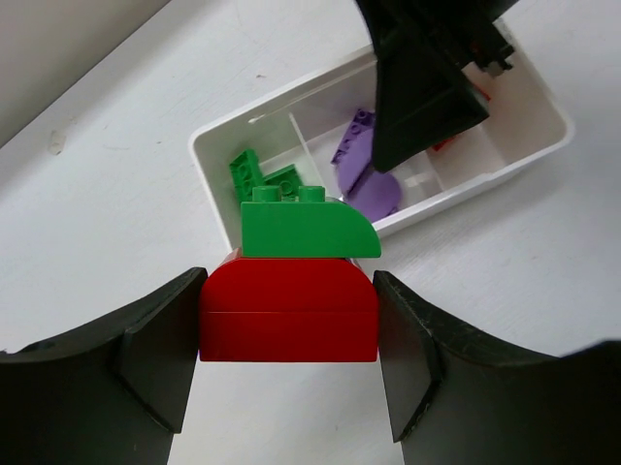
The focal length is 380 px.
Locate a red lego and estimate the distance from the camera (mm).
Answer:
(288, 315), 132 mm

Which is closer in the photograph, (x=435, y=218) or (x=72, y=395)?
(x=72, y=395)

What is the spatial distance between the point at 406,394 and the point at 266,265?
0.195 feet

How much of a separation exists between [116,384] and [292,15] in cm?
46.0

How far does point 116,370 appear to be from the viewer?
0.257 ft

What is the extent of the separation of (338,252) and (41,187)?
468 millimetres

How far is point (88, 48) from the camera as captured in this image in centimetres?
46.5

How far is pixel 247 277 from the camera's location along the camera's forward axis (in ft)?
0.429

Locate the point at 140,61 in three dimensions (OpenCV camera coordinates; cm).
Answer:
(-20.1, -21.6, 46.5)

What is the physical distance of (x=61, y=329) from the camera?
1.368 feet

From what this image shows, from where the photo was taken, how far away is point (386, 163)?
24.8 centimetres

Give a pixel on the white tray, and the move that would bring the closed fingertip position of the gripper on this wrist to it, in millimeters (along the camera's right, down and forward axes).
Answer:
[209, 160], offset (-78, -84, 186)

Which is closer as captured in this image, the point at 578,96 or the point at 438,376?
the point at 438,376

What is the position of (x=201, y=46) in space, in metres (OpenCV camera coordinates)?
(-0.122, -0.227, 0.453)

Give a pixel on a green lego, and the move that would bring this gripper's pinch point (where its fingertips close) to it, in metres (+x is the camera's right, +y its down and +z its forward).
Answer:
(306,228), offset (0.006, -0.020, -0.020)

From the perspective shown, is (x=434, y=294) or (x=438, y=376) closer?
(x=438, y=376)

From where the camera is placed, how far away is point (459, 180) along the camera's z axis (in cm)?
36.8

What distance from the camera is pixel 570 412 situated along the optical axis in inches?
1.70

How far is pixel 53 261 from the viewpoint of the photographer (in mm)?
435

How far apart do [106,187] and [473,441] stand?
46.5 cm
